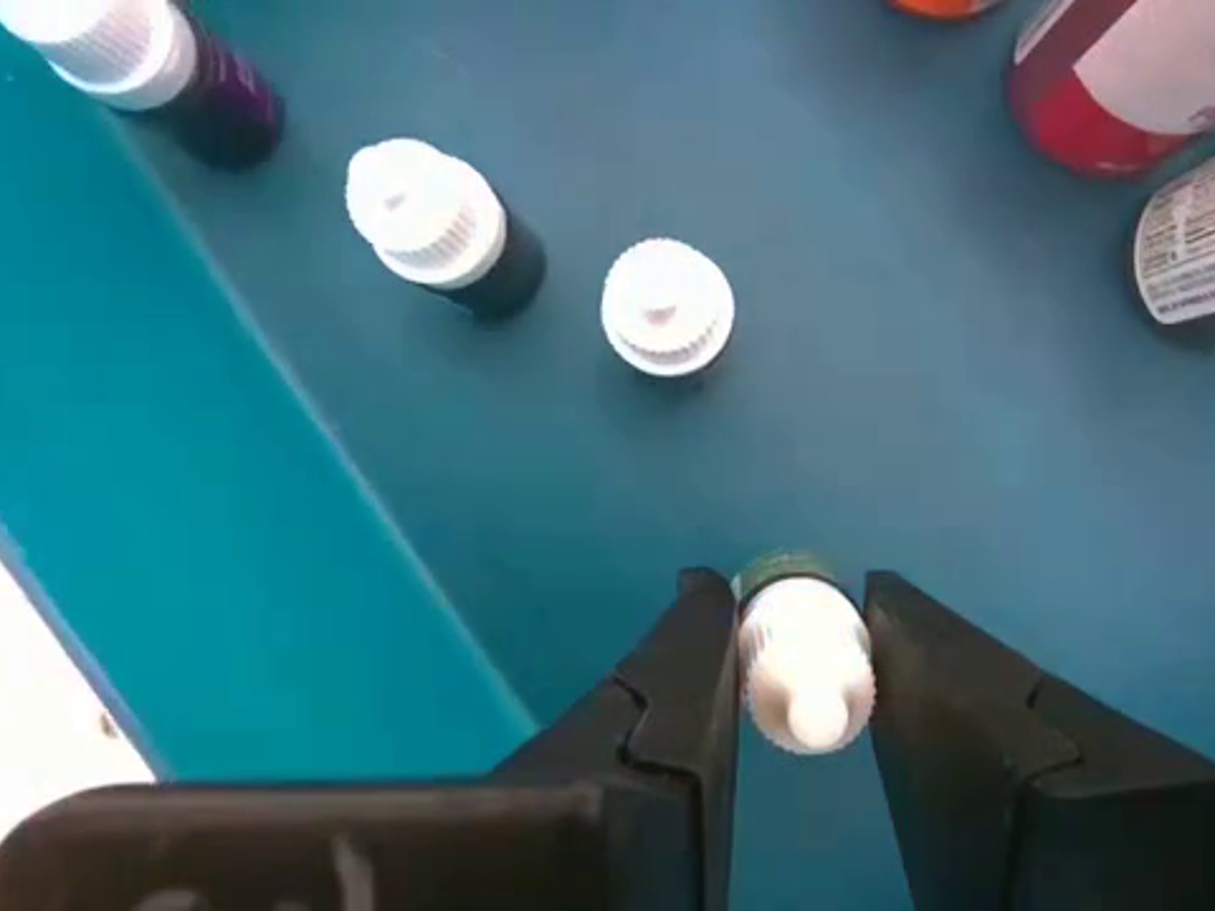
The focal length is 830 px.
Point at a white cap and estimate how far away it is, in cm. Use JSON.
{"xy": [669, 292], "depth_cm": 10.3}
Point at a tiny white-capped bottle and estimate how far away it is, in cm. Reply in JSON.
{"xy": [803, 633], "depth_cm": 9.0}
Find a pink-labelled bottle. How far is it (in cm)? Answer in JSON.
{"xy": [1135, 72], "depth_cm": 11.2}
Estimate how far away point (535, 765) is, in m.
0.059
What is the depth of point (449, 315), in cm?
14.9
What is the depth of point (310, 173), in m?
0.148
